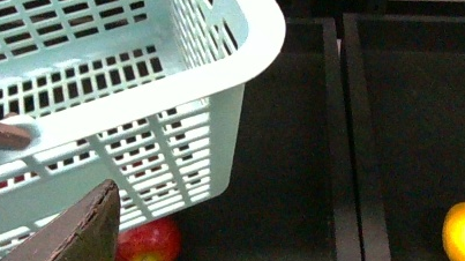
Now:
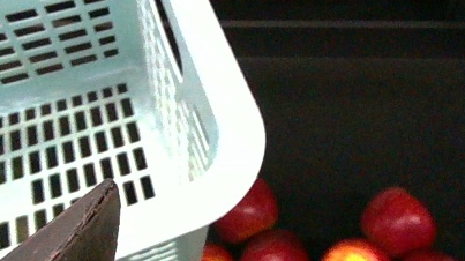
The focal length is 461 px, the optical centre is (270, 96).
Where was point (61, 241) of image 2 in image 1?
on the gripper
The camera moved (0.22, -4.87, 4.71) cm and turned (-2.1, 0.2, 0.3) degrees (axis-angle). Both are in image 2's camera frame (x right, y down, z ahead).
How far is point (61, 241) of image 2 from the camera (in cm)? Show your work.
Same point in image 1: it moves with the camera, so can't triangulate
Depth by eye ≈ 7.6 cm
